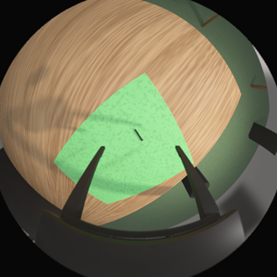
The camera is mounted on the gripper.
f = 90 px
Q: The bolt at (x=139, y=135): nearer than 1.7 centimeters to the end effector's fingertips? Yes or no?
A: no
